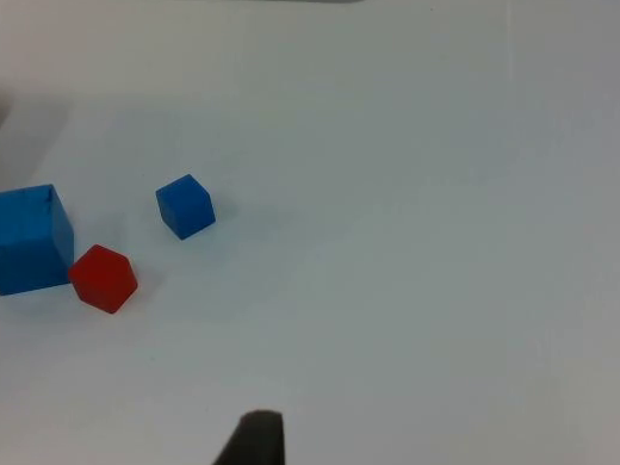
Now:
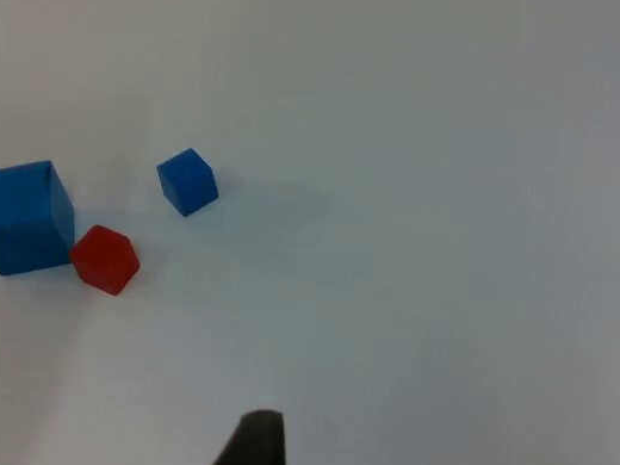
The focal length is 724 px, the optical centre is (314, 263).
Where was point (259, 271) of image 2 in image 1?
[254, 290]
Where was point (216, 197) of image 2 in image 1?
[213, 221]
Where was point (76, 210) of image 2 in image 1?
[76, 231]
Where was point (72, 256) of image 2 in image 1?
[71, 276]
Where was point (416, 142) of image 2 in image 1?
[408, 169]
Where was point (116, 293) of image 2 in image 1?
[113, 312]
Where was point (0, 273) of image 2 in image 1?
[0, 293]
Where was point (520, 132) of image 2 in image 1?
[508, 160]
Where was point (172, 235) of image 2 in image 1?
[169, 256]
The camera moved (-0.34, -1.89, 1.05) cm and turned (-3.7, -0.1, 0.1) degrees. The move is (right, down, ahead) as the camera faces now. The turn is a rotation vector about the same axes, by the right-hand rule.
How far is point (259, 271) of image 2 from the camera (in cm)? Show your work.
Match in image 1: (254, 290)
Lens distortion: small
Without the rotation = (254, 290) rotated by (3.7, 0.1, -0.1) degrees = (255, 243)
Parallax in y = 243 − 271 = -28 px
Pixels from centre = 243 − 263 = -20 px
Depth = (focal length × move down − pixels from centre × move ahead) ÷ parallax = (724 × (-1.89) − (-20) × 1.05) ÷ (-28) = (-1368.36 − (-21)) ÷ (-28) = -1347.36 ÷ (-28) = 48.1 cm
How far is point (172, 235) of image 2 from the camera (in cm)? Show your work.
Match in image 1: (169, 256)
Lens distortion: small
Without the rotation = (169, 256) rotated by (3.7, 0.1, -0.1) degrees = (170, 209)
Parallax in y = 209 − 235 = -26 px
Pixels from centre = 209 − 263 = -54 px
Depth = (focal length × move down − pixels from centre × move ahead) ÷ parallax = (724 × (-1.89) − (-54) × 1.05) ÷ (-26) = (-1368.36 − (-56.7)) ÷ (-26) = -1311.66 ÷ (-26) = 50.4 cm
